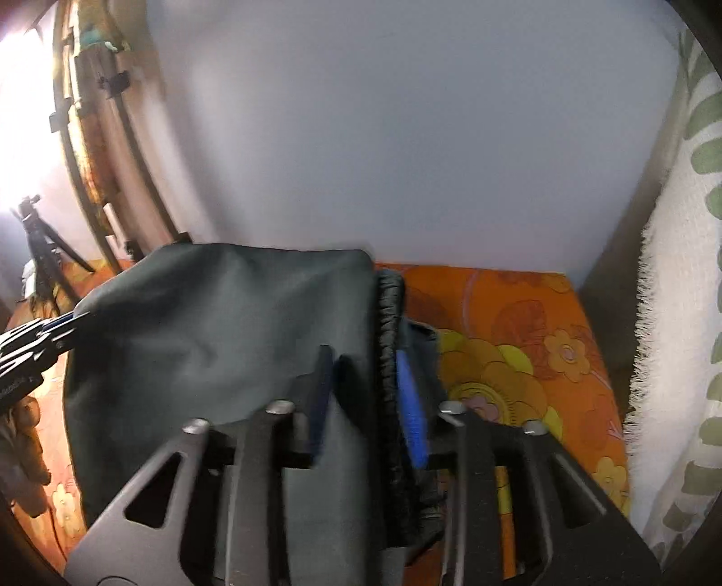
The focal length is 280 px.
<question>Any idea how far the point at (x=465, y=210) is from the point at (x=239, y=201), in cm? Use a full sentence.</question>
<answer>The real-world distance between the point at (x=465, y=210) and the point at (x=239, y=201) is approximately 23.7 centimeters.</answer>
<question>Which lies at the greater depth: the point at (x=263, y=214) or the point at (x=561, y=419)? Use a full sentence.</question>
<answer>Given the point at (x=263, y=214) and the point at (x=561, y=419), the farther one from the lens is the point at (x=263, y=214).</answer>
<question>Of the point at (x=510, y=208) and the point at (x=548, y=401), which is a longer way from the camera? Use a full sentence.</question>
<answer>Between the point at (x=510, y=208) and the point at (x=548, y=401), the object deeper in the scene is the point at (x=510, y=208).</answer>
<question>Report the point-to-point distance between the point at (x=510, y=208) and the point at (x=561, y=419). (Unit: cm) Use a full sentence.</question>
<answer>The vector from the point at (x=510, y=208) to the point at (x=561, y=419) has a length of 21.6 centimeters.</answer>
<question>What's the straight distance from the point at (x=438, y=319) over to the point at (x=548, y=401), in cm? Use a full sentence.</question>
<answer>The direct distance between the point at (x=438, y=319) and the point at (x=548, y=401) works out to 13.7 centimeters.</answer>
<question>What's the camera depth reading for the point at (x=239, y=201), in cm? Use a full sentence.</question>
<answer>The point at (x=239, y=201) appears at a camera distance of 26.5 centimeters.</answer>
